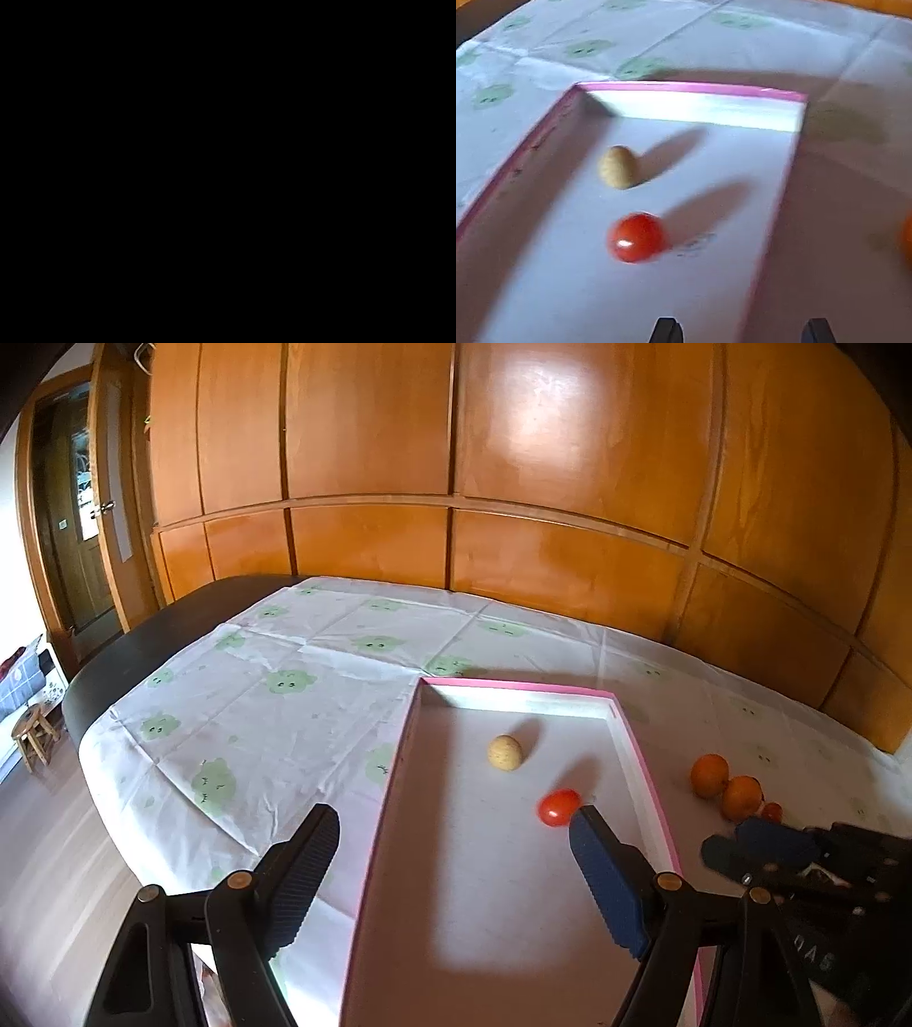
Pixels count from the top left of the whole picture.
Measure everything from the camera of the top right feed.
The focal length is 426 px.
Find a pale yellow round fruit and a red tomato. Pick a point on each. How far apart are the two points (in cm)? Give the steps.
Pale yellow round fruit: pixel (620, 167), depth ≈ 25.2 cm
Red tomato: pixel (637, 237), depth ≈ 22.3 cm
Offset across the image ≈ 4.5 cm
Depth offset = 25.2 - 22.3 = 2.9 cm
Straight-line distance = √(offset across the image² + depth offset²) = √(4.5² + 2.9²) = 5.4 cm
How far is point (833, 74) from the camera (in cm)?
33.6
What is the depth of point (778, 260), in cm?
22.6
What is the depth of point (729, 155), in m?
0.278
